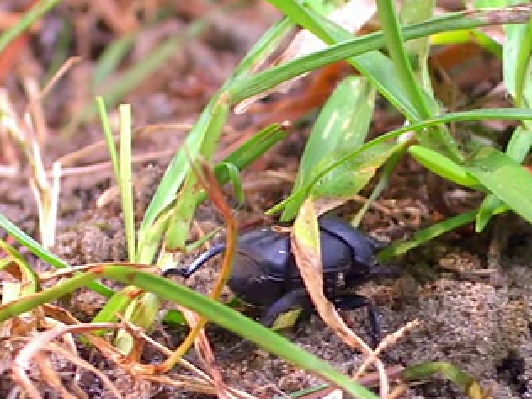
> So how long's the dead leaf at column 315, row 275? Roughly is fine.
18 mm.
> So how long's the beetle shell? Roughly is fine.
19 mm.
> Distance of the dead leaf at column 315, row 275 relative to the beetle shell at column 281, row 270? Roughly is fine.
18 mm.
